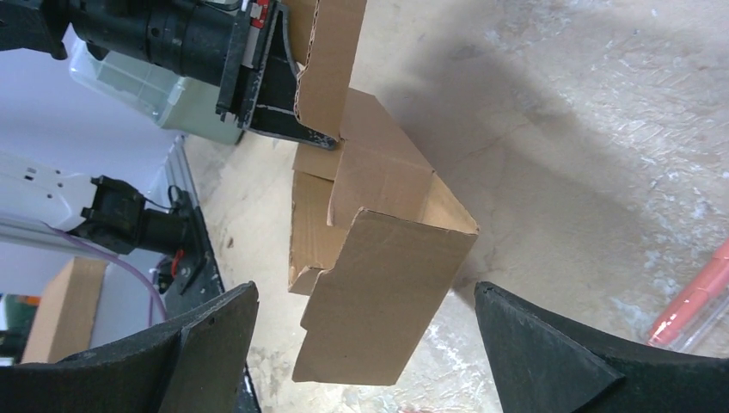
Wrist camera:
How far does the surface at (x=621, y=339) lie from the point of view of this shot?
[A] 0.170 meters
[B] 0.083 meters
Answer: B
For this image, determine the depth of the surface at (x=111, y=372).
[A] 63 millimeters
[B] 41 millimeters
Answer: A
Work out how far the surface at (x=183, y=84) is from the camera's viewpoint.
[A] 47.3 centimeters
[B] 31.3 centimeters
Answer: A
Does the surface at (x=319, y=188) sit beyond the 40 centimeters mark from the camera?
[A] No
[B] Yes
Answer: A
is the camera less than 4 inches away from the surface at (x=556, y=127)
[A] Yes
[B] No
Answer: B
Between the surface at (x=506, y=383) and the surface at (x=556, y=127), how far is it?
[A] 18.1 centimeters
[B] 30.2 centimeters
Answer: A
